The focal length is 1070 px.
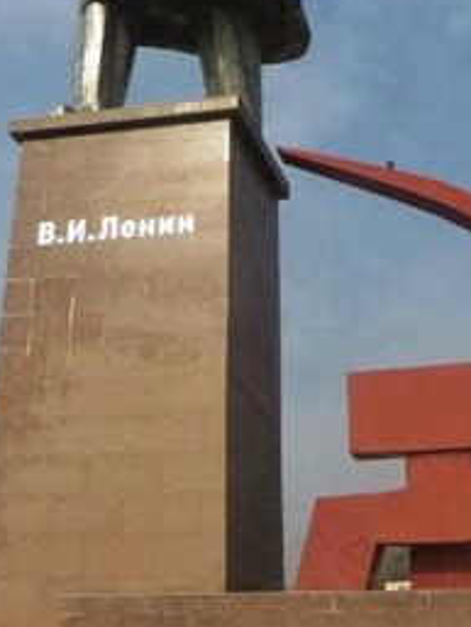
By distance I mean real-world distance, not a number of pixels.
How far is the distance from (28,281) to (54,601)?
3.20m

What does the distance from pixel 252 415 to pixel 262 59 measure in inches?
193

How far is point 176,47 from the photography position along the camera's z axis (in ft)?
44.3

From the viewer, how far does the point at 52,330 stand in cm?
1066

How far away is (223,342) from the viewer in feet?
33.2

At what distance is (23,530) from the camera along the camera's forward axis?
9.99m

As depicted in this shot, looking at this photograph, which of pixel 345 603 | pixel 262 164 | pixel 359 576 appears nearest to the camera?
pixel 345 603

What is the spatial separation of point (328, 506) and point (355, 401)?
3.33ft

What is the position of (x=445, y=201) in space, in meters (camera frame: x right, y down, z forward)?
(2.16, -1.16, 10.88)

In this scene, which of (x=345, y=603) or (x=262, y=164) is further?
(x=262, y=164)

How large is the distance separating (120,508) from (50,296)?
2.34 meters

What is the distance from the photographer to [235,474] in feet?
32.7

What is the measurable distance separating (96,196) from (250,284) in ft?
6.00

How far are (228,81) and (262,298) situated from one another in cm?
262

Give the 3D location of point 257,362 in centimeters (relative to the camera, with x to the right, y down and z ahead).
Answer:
(24, 51, 1129)

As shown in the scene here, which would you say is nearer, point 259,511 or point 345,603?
point 345,603

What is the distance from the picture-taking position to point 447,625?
8.08 meters

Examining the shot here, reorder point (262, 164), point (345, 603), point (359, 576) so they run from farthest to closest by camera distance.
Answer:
point (262, 164), point (359, 576), point (345, 603)

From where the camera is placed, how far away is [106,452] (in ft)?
32.9

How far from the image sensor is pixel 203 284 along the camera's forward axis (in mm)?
10418

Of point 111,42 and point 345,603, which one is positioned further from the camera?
point 111,42

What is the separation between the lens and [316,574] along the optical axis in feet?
32.4

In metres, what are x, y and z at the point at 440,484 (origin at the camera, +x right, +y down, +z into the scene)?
(1.89, 1.57, 9.79)
